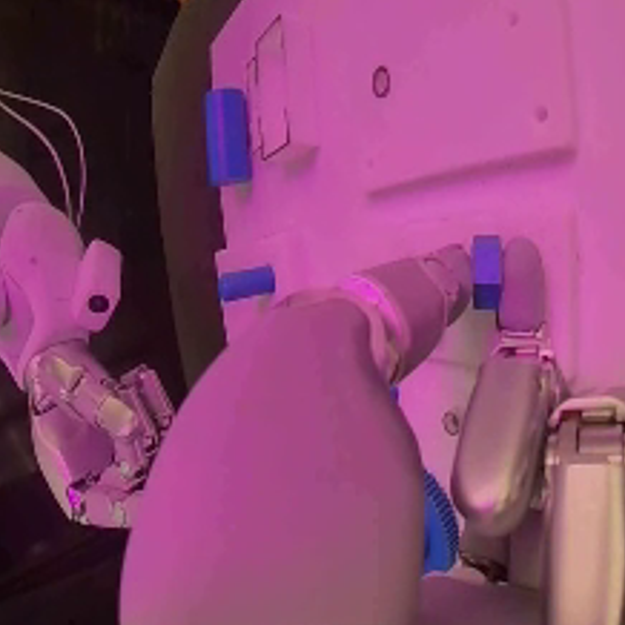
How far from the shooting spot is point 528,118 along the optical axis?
11.6 cm

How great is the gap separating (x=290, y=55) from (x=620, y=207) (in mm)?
195

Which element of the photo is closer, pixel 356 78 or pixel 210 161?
pixel 356 78

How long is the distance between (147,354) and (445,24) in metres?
1.161

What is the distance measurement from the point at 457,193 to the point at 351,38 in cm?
9.5

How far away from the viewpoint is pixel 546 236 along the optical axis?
119 millimetres

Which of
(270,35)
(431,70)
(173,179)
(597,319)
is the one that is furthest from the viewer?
(173,179)

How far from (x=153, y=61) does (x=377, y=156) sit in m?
1.270

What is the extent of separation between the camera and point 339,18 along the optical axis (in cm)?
19.8

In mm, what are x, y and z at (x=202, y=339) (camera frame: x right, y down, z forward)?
(-151, 27, 532)

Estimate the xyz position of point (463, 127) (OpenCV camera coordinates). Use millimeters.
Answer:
(56, -60, 140)

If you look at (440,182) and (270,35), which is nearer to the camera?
(440,182)

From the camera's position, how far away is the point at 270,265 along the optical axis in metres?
0.289

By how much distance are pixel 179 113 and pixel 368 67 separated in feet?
1.298

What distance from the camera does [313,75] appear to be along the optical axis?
0.224 meters

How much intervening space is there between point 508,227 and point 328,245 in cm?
12.3

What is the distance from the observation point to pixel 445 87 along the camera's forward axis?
0.474 ft

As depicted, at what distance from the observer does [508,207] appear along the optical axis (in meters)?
0.132

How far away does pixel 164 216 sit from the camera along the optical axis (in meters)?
0.618

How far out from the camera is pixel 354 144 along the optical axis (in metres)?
0.202

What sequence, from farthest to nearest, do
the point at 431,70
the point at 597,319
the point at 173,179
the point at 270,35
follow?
the point at 173,179
the point at 270,35
the point at 431,70
the point at 597,319

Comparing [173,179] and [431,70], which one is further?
[173,179]

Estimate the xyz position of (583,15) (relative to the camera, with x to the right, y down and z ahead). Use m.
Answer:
(0.083, -0.085, 0.096)
